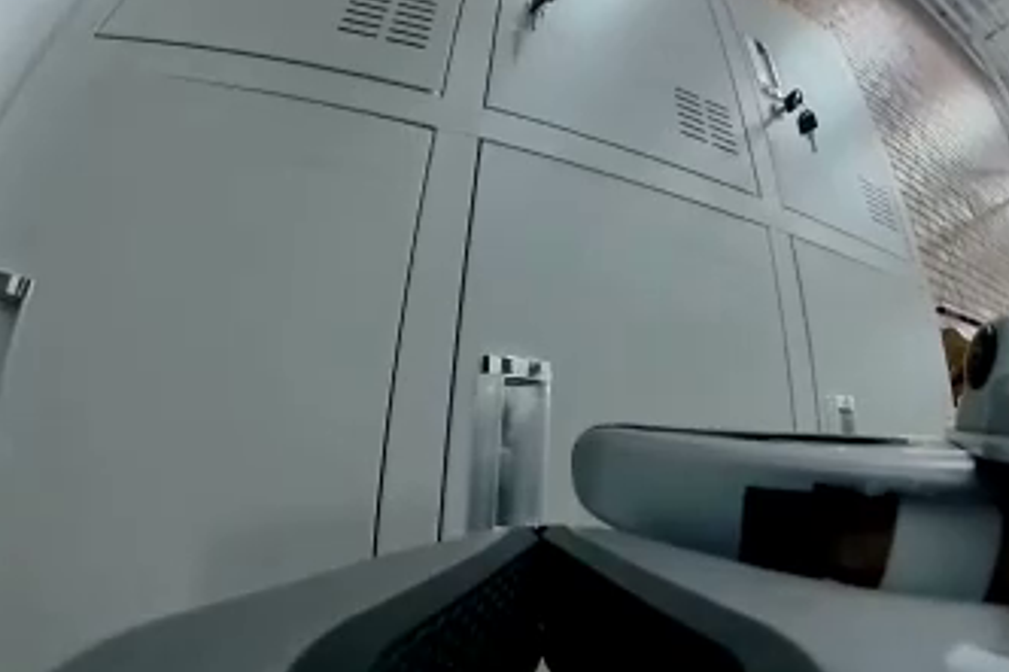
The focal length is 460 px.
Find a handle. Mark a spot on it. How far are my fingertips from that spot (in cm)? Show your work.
Where the fingertips would meet: at (559, 528), depth ≈ 11.0 cm
Handle: at (509, 433), depth ≈ 24.1 cm
Forward = object depth - fingertip depth = 24.1 - 11.0 = 13.1 cm
Right of the fingertips ≈ -1.8 cm
Down from the fingertips ≈ 0.9 cm
Straight-line distance = √(forward² + right² + down²) = √(13.1² + (-1.8)² + 0.9²) = 13.3 cm
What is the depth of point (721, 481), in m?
0.089
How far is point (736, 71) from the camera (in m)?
0.446
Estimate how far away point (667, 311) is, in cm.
30.5
